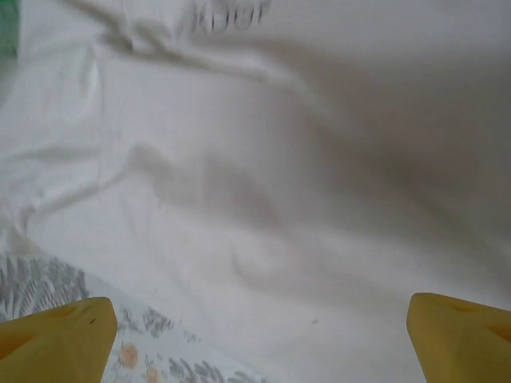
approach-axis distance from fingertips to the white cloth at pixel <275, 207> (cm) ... 11
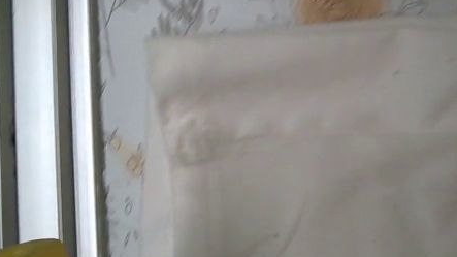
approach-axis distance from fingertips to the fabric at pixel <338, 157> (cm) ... 8
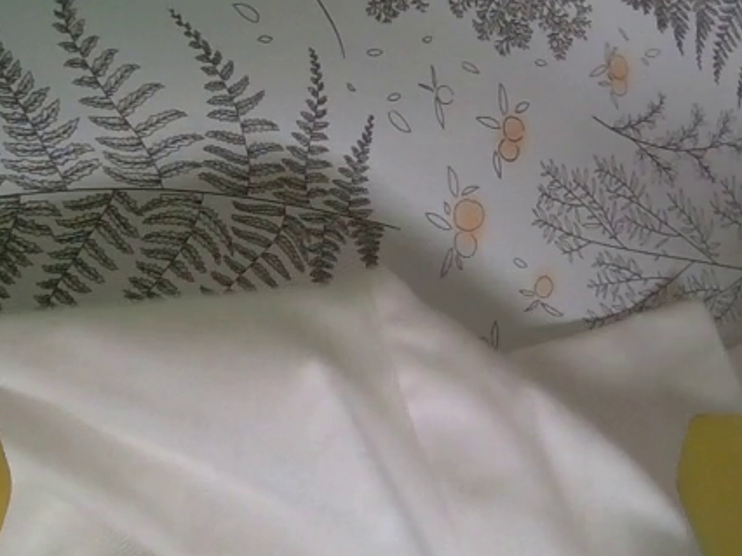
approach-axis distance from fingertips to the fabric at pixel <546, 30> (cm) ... 19
